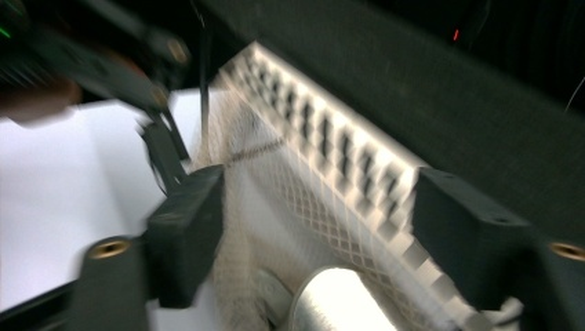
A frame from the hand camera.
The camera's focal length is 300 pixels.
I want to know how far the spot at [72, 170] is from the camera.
381 mm.

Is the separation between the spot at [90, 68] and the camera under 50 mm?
Nope.

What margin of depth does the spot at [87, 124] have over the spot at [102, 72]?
322 mm.

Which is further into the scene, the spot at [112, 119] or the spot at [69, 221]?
The spot at [112, 119].

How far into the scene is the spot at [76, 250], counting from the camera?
311 mm.

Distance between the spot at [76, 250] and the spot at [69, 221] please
40 mm.

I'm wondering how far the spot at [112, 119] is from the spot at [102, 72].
397 mm.

